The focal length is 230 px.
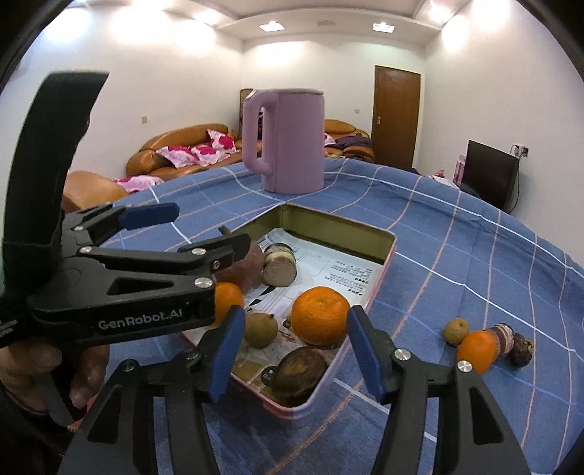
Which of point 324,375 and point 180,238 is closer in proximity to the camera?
point 324,375

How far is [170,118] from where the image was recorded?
2313mm

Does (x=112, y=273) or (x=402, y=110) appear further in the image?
(x=402, y=110)

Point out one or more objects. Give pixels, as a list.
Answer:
- tray (380,270)

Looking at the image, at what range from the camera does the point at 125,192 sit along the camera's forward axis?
35.55 inches

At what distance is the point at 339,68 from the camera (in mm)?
3055

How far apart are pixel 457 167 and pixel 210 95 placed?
3719mm

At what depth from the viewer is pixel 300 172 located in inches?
16.62

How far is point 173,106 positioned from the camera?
2294 mm

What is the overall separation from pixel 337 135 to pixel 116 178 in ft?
11.117

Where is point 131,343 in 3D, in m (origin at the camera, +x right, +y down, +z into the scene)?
(-0.147, 0.083, 0.149)

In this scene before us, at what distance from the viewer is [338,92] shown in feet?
10.939

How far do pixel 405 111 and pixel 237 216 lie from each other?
14.446 feet

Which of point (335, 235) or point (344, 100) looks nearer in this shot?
point (335, 235)

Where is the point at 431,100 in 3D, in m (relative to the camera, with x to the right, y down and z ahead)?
(2.274, -2.518, 2.575)

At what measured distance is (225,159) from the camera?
8.121ft

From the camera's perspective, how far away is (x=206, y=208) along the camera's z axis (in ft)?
1.237

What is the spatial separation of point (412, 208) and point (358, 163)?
171 mm
